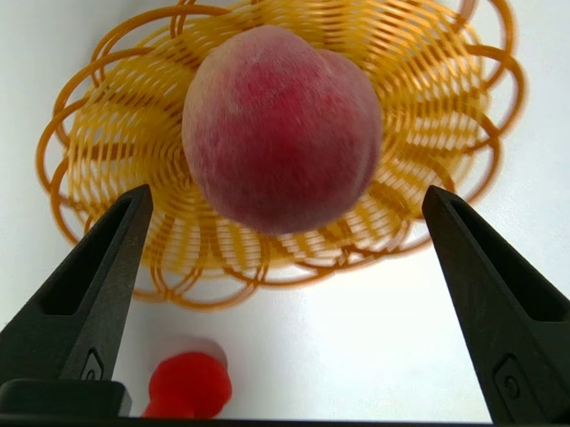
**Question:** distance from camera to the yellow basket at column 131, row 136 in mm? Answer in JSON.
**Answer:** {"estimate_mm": 165}

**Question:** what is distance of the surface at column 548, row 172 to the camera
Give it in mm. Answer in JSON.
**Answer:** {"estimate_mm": 208}

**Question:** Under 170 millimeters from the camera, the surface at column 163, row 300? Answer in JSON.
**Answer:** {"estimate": false}

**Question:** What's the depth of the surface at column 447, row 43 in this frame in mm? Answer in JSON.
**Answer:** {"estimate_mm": 156}

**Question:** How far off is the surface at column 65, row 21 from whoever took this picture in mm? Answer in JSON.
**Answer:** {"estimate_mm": 182}

